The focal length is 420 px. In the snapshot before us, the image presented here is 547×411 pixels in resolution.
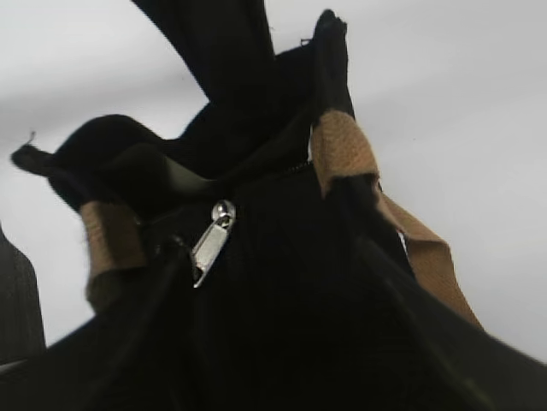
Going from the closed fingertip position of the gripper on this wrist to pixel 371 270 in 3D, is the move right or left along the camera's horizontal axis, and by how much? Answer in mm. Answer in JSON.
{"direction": "right", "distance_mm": 24}

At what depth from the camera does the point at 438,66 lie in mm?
395

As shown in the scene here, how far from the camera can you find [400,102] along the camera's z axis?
38.5cm

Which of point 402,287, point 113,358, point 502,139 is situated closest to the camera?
point 113,358

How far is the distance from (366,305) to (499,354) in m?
0.038

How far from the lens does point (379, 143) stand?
1.221 ft

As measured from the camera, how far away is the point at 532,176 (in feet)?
1.148

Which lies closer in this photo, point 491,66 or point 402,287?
point 402,287

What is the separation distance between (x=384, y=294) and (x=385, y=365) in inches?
0.61

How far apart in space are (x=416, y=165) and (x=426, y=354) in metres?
0.311

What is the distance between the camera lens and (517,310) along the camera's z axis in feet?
1.039

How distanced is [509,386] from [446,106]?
1.173 feet

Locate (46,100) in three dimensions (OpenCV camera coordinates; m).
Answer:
(-0.232, -0.090, 0.429)

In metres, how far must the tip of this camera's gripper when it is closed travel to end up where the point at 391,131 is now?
0.286

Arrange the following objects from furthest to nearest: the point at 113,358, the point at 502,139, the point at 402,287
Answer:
1. the point at 502,139
2. the point at 402,287
3. the point at 113,358

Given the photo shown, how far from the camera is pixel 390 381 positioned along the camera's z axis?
8.8cm

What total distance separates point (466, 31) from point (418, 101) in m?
0.091

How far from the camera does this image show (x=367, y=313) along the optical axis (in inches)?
4.11

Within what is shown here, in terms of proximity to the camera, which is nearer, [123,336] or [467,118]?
[123,336]

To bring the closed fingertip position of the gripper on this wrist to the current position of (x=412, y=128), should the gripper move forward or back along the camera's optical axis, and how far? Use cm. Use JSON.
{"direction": "forward", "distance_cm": 25.4}

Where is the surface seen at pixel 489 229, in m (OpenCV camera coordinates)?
(0.172, 0.032, 0.339)

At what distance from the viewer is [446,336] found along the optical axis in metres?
0.074

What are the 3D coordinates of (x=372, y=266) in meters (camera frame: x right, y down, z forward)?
(0.023, 0.018, 0.101)

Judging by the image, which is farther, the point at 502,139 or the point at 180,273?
the point at 502,139

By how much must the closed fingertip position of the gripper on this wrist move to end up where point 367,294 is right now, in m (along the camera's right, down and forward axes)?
(0.024, 0.000, -0.018)

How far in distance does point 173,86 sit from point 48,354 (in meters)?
0.382

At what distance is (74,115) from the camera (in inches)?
16.62
